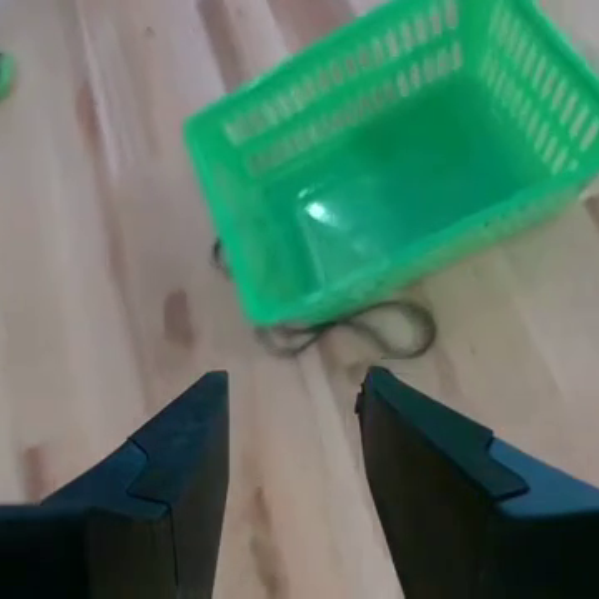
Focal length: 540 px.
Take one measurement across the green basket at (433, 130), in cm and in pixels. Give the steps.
Real size ≈ 14.9 cm
Edges: (218, 230), (579, 57)
Size in the image = √((579 - 218)² + (230 - 57)²) = 400 px
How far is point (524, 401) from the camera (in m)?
0.22
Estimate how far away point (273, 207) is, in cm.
28.6
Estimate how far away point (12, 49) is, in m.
0.42
